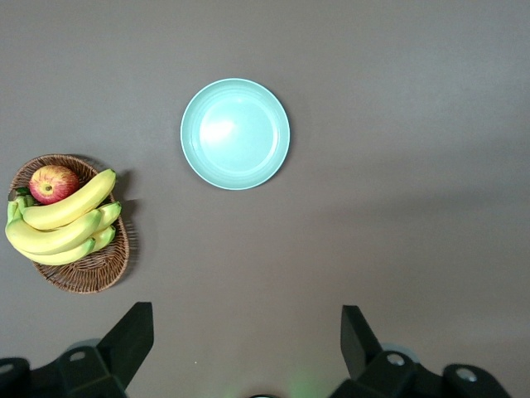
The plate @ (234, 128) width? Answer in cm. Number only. 19.7
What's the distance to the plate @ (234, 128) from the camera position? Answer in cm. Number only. 59.5
